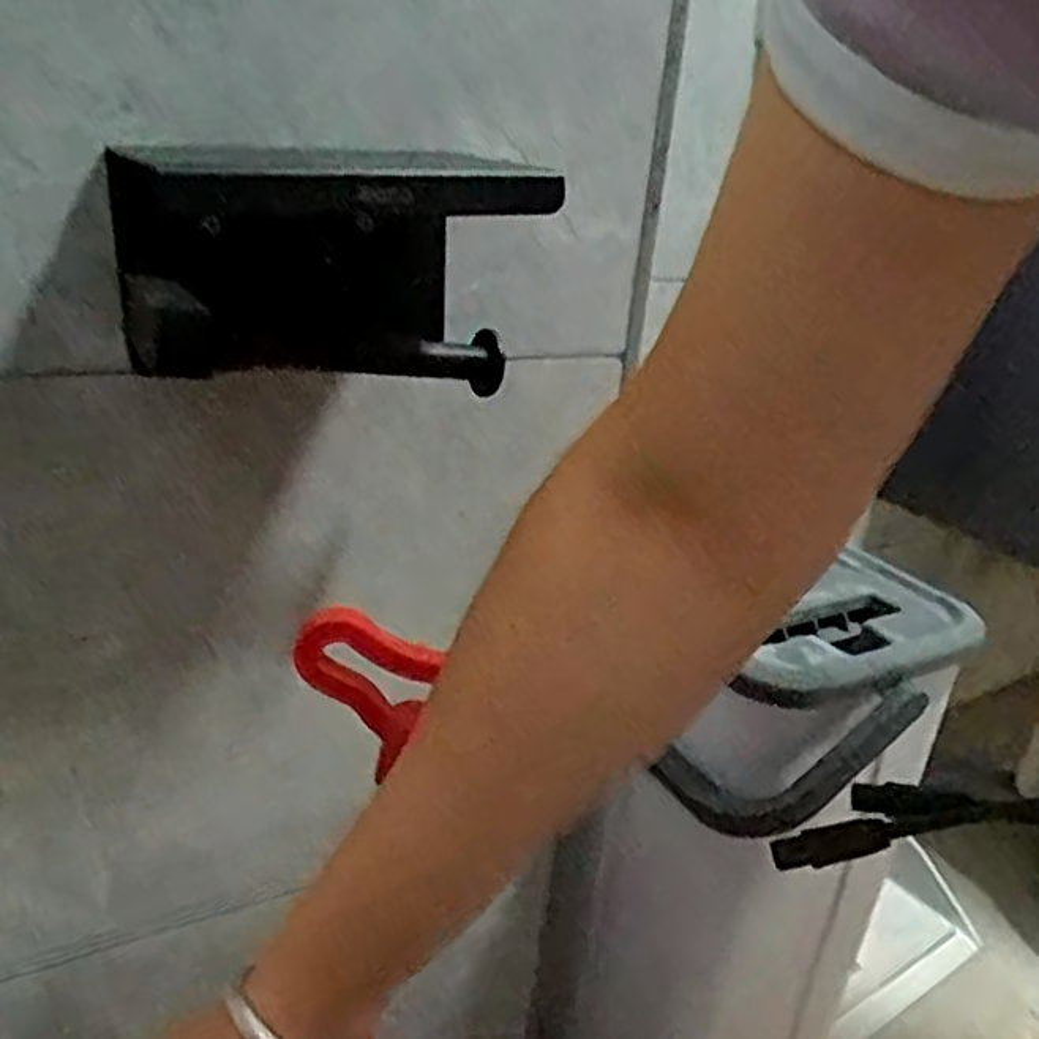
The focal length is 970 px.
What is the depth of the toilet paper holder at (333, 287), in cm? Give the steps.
Endpoints: (105, 175), (564, 204)
Actual size ≈ 17.5 cm
Apparent size = √((564 - 105)² + (204 - 175)²) = 460 px
Distance = focal length × actual size / apparent size = 970 × 17.5 / 460 = 36.9 cm
